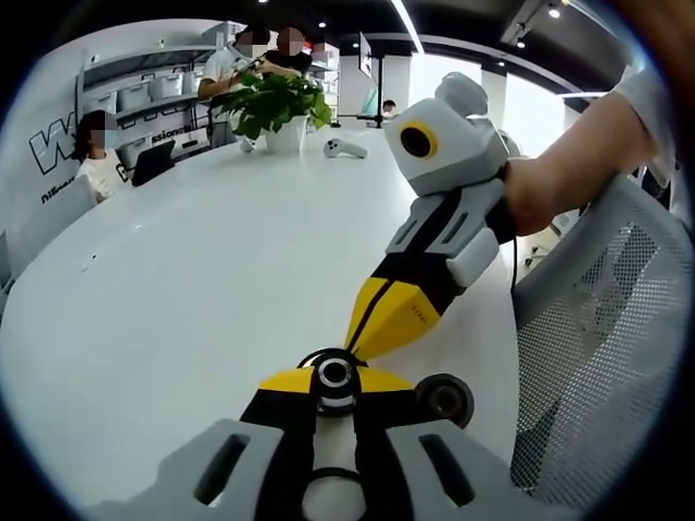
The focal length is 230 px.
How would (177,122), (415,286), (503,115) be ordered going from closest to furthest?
(415,286) < (177,122) < (503,115)

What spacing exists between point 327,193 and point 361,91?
5.017 m

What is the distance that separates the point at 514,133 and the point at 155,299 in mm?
5679

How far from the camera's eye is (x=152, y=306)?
0.562ft

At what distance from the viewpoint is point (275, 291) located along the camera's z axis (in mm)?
201

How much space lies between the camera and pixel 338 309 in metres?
0.187

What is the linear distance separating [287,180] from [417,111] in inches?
15.08

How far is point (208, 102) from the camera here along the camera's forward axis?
1.875 meters

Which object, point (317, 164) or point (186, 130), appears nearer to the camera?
point (317, 164)

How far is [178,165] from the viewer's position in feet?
2.549

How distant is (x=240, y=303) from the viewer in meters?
0.187

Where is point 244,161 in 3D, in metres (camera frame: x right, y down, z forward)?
(-0.334, -0.325, 0.650)

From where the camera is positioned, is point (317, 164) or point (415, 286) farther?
point (317, 164)

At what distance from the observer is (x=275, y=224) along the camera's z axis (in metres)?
0.301

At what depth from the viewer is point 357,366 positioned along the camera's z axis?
0.377 ft

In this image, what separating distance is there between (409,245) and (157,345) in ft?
0.721

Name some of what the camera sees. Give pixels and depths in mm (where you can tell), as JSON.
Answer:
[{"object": "black rubber ring", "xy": [307, 360]}, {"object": "metal wheel", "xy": [336, 376], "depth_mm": 121}]

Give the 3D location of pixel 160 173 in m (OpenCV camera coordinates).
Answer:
(-0.754, -0.359, 0.657)
